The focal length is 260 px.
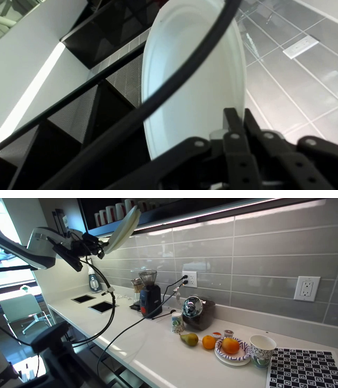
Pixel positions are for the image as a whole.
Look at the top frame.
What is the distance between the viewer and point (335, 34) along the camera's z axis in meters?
0.836

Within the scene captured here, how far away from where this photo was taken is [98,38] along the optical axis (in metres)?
2.368

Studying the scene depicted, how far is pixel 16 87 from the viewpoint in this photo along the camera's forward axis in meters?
1.728

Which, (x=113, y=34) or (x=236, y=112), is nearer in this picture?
(x=236, y=112)

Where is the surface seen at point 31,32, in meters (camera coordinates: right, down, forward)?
(-1.094, -0.503, 2.163)

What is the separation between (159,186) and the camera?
0.094 m

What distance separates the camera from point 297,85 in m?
0.818

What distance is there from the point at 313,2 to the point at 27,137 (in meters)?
1.328

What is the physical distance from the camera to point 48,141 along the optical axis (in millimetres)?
1078

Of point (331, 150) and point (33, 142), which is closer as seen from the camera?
point (331, 150)

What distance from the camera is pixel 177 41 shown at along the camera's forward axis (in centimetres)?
23.9

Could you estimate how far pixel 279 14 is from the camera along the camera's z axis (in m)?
1.121

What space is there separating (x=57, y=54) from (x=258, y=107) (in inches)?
74.67

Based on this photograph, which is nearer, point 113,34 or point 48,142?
point 48,142

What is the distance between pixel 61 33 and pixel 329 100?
239.8 cm

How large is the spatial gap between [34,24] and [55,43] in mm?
210

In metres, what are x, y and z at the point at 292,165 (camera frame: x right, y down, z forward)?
(0.046, 0.026, 0.091)
